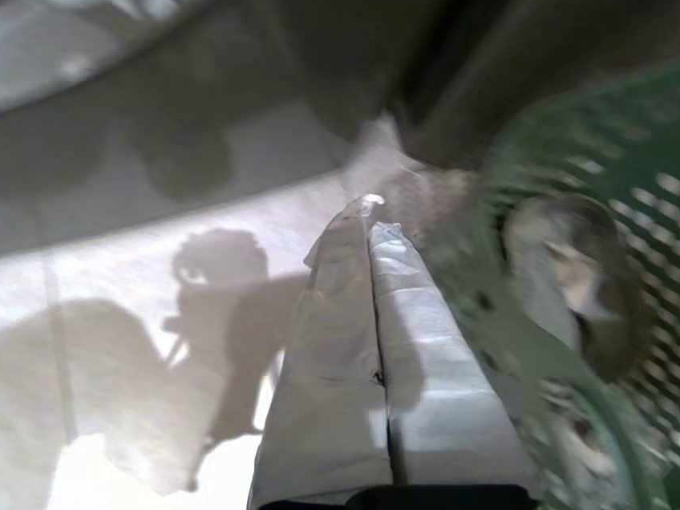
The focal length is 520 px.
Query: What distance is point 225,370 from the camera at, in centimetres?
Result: 56.4
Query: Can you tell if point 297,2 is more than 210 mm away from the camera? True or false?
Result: True
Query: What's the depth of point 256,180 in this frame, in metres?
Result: 0.553
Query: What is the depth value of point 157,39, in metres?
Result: 0.273
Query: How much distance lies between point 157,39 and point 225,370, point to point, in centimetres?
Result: 37.7
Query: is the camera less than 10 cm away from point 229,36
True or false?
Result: False
